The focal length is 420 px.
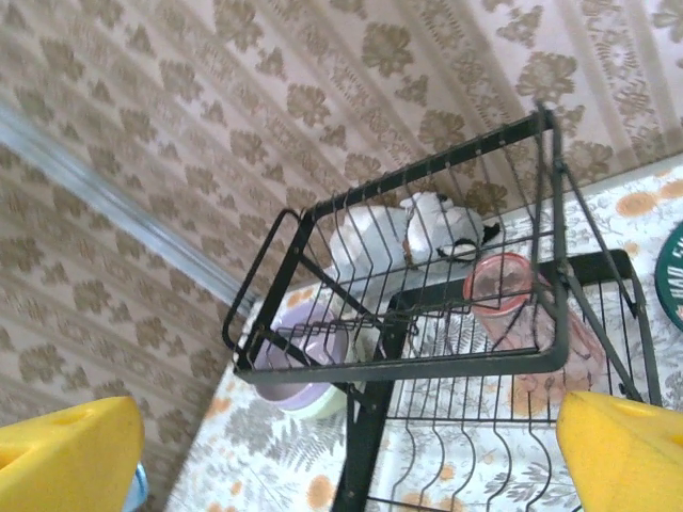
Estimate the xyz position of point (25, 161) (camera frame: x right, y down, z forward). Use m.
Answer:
(-0.594, -0.175, 0.766)

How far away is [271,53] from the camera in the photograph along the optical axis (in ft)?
1.807

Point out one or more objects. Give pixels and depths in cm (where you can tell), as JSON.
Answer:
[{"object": "pink tumbler", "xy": [523, 309]}, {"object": "rack", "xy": [427, 357], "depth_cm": 23.8}]

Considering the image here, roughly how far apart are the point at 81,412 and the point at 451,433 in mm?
454

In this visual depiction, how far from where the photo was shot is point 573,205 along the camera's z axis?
554 millimetres

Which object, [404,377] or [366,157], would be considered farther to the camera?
[366,157]

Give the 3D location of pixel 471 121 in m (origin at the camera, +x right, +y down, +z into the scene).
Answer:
(0.169, -0.180, 0.556)

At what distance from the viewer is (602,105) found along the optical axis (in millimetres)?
499

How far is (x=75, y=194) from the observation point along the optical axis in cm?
81.6

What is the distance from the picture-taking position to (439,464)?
17.84 inches

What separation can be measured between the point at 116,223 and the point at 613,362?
0.891 meters

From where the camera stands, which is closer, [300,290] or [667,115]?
[667,115]

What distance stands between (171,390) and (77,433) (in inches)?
34.53

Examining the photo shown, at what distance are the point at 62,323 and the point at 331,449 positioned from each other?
1.773ft

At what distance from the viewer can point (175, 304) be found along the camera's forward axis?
914mm

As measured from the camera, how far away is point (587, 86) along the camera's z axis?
487mm

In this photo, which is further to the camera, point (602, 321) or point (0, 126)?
point (0, 126)

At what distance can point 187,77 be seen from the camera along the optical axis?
0.608m
